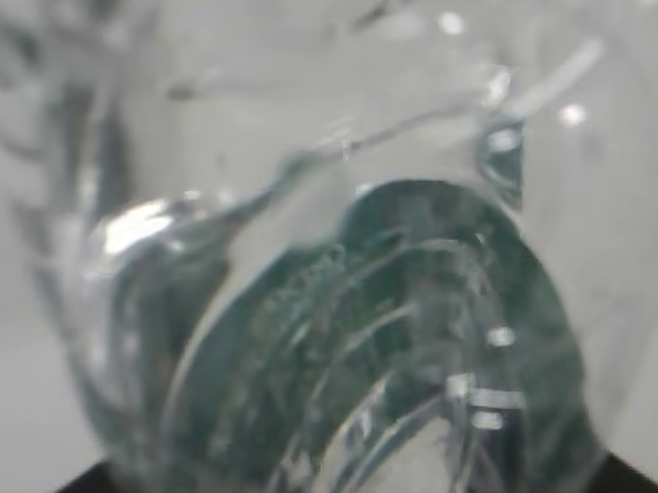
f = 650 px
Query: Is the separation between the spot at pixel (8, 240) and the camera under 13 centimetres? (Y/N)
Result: N
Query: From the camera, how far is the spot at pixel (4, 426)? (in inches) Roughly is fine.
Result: Around 10 inches
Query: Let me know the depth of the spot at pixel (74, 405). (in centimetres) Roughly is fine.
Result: Around 28 centimetres
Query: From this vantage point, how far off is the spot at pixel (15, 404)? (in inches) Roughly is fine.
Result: Around 10 inches
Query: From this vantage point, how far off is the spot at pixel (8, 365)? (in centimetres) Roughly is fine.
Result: Around 26 centimetres
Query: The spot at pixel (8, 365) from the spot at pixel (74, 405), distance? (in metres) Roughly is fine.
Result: Around 0.04 metres
